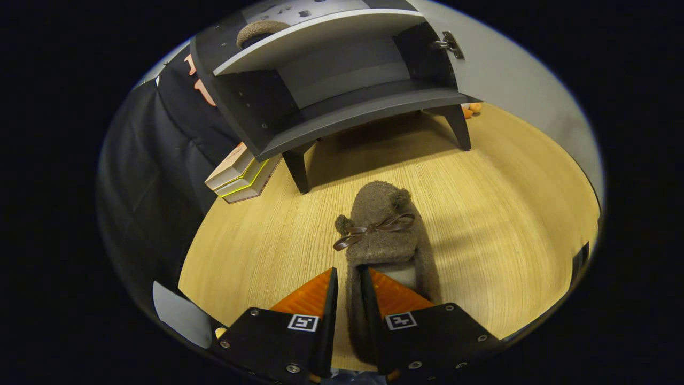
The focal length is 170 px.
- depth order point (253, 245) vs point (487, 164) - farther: Point (253, 245)
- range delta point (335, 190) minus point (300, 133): 73 mm
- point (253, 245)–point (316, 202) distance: 155 mm
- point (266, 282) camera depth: 215 mm
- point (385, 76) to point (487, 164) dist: 390 mm
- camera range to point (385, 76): 368 mm
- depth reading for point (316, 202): 296 mm
